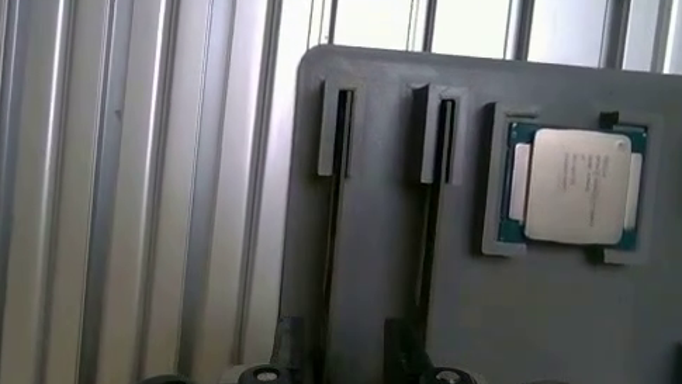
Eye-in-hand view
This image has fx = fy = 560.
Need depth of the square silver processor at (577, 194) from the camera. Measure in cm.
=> 20.4cm
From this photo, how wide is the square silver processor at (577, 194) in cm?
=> 3.9cm
